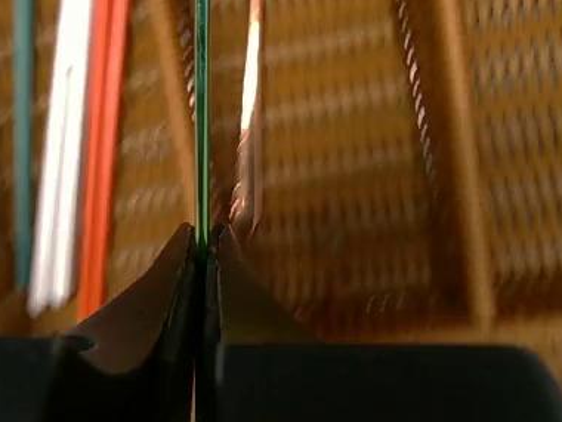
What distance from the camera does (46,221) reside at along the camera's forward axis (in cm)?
22.9

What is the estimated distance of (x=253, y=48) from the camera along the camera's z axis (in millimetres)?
226

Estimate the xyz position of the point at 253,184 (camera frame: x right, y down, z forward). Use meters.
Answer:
(-0.011, -0.011, 0.232)

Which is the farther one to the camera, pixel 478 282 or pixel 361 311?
pixel 361 311

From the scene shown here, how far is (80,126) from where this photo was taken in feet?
0.737

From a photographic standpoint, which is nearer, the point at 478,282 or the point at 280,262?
the point at 478,282

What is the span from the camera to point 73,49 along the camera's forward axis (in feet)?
0.722

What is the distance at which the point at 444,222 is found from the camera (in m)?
0.216

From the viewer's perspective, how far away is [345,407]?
0.032 meters

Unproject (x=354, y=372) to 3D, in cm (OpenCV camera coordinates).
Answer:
(0.4, 0.9, 3.4)

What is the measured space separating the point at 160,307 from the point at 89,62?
0.528 ft

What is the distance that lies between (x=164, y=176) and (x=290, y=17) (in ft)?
0.266

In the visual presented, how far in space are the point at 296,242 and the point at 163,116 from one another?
74 millimetres

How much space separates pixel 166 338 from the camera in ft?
0.259

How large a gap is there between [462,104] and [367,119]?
54 millimetres

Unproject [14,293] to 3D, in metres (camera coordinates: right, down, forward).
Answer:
(-0.106, 0.033, 0.224)

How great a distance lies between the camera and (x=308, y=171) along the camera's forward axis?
23.2cm

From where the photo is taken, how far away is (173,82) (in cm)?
17.9

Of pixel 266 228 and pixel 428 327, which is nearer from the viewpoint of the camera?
pixel 428 327

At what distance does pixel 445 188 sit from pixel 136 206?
0.394 ft

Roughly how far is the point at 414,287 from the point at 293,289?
0.048 m
